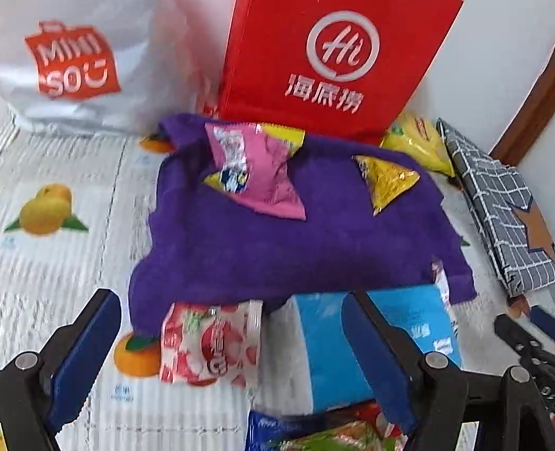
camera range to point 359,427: 0.17 metres
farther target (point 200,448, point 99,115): point 99,115
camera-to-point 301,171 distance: 0.39 metres
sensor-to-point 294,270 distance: 0.30 metres
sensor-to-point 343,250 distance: 0.34 metres
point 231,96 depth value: 0.35 metres
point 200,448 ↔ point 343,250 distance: 0.23 metres
